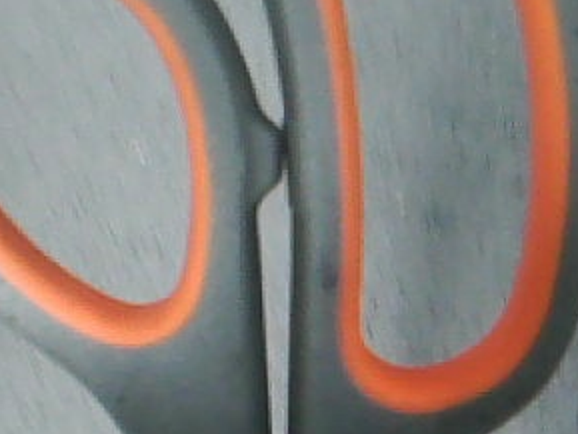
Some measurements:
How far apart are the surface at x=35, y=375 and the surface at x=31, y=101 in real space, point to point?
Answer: about 12.0 cm
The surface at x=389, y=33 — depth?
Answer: about 35.1 cm
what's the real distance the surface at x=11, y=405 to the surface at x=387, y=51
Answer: about 22.8 cm
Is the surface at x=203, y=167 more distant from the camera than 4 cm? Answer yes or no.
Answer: yes
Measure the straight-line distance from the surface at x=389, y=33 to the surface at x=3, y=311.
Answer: about 26.8 cm
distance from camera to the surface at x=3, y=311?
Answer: about 10.2 cm
